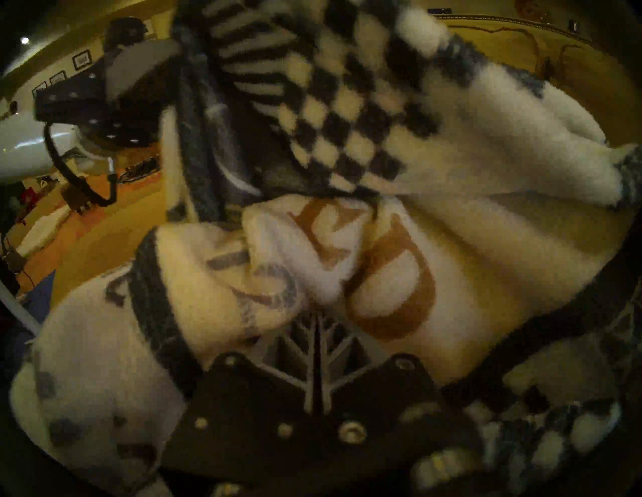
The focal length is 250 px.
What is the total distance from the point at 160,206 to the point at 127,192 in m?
2.815

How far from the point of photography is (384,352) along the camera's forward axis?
8.4 centimetres

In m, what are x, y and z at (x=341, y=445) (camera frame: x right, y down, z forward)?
(0.005, 0.042, 0.046)

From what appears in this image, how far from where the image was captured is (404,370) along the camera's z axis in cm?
7.1

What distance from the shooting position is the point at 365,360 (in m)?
0.082

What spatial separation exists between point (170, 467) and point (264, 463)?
20mm

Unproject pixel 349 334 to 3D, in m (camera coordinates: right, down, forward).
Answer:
(0.013, 0.035, 0.095)

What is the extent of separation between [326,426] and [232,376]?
32 millimetres

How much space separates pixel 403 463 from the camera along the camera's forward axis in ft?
0.133

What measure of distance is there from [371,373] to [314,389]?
1.8 centimetres

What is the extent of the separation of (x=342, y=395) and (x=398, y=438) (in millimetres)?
20

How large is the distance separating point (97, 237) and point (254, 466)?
20.33 inches

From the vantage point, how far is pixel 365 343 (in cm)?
8.8

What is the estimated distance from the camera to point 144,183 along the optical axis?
2.602 m

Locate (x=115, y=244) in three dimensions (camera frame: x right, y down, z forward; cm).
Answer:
(-31.7, -0.2, 34.9)

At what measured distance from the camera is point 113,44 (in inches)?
5.64

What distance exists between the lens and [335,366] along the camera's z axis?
0.080 meters

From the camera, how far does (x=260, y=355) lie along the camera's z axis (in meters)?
0.080
